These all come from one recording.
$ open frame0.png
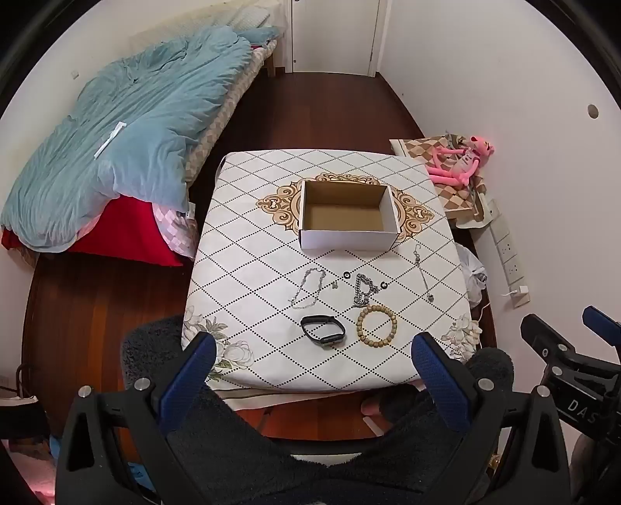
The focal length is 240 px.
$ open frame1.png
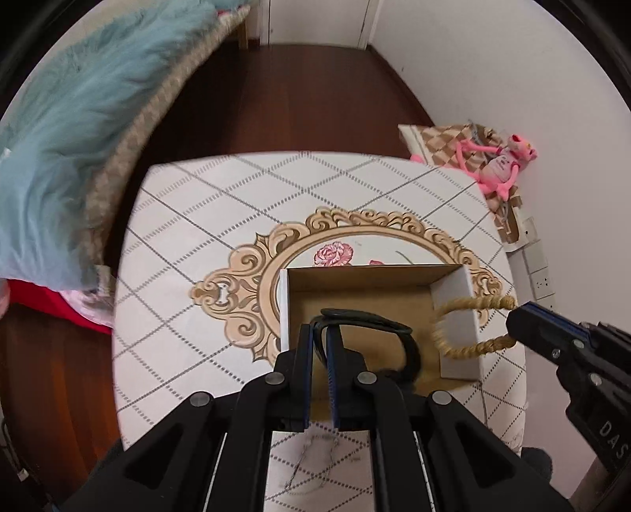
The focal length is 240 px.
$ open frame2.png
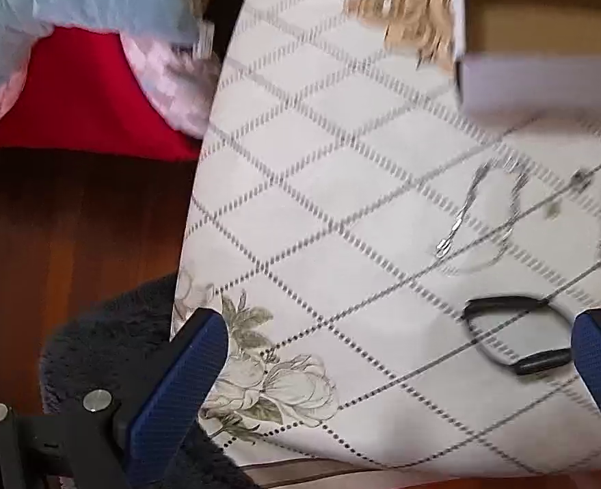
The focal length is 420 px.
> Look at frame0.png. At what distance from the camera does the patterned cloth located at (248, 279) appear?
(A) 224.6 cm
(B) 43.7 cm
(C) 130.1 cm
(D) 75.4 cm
B
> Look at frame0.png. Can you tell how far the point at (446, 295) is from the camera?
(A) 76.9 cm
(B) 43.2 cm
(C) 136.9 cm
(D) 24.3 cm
B
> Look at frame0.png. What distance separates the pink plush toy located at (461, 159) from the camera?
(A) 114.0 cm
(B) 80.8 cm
B
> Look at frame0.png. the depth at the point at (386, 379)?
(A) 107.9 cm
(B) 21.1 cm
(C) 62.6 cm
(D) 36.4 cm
D
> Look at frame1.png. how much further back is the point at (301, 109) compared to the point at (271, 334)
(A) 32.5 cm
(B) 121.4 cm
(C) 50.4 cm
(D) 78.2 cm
D
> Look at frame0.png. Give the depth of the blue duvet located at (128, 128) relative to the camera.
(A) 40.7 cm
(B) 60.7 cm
A
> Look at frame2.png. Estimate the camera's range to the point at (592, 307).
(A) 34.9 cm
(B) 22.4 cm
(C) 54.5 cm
B
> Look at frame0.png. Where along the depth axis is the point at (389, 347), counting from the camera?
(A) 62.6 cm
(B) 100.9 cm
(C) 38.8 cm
C
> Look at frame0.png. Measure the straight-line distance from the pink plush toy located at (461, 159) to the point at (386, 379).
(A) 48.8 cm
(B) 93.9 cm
B
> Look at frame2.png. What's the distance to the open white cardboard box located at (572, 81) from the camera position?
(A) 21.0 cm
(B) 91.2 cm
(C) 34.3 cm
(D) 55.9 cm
A
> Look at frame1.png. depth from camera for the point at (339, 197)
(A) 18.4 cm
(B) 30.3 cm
B
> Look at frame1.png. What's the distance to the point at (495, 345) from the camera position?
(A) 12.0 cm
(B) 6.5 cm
A
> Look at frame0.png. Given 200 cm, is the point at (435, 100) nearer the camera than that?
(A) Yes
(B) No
A
